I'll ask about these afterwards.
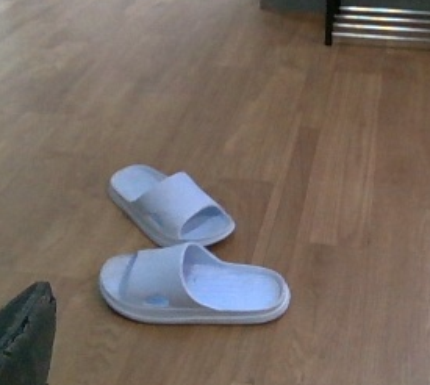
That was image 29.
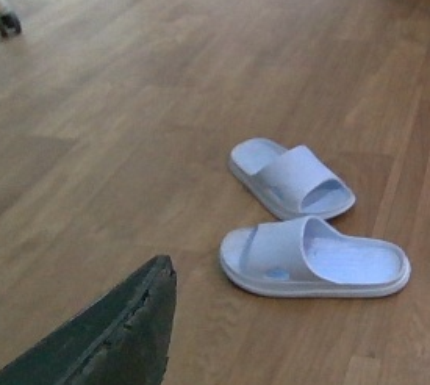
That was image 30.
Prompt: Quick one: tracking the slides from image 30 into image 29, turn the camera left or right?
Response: left

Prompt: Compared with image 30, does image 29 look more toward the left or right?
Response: right

